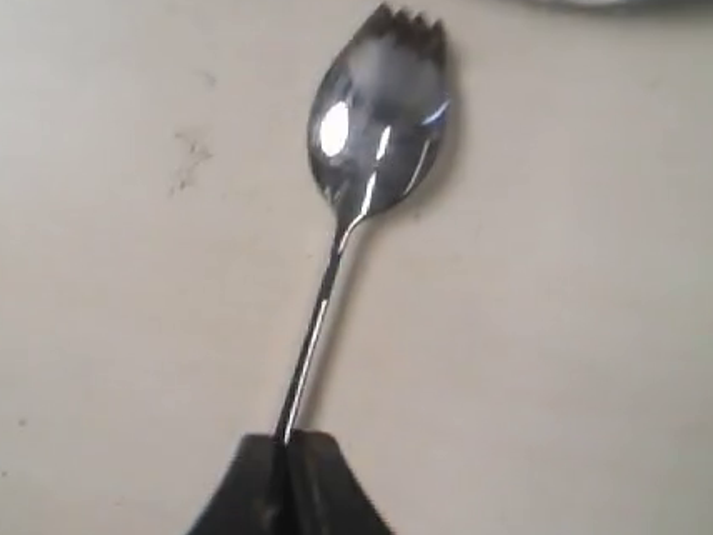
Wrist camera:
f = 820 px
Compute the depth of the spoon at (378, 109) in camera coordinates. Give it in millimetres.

~241mm

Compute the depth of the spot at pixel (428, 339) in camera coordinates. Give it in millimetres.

~260mm

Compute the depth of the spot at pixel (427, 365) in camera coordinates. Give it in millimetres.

~261mm

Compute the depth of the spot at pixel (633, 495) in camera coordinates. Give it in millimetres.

~263mm

